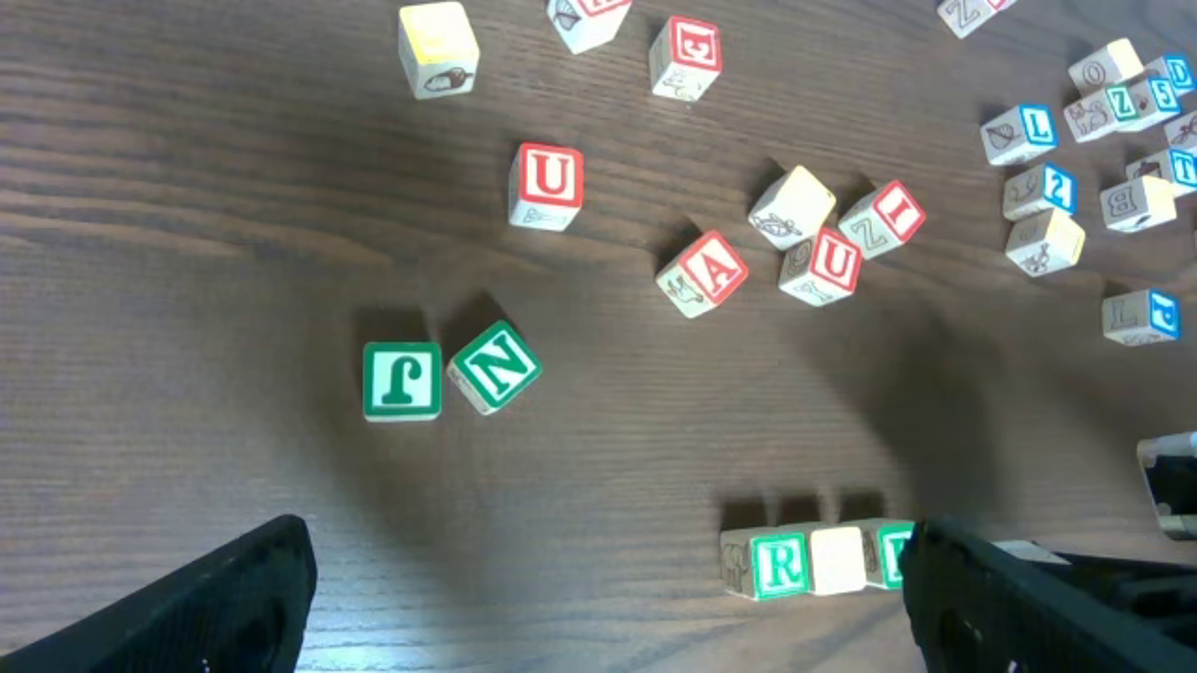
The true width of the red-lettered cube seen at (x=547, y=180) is 34 mm.
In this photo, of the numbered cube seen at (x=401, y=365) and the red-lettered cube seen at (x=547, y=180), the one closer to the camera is the numbered cube.
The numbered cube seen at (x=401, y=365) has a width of 30 mm.
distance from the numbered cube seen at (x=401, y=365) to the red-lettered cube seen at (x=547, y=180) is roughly 108 mm
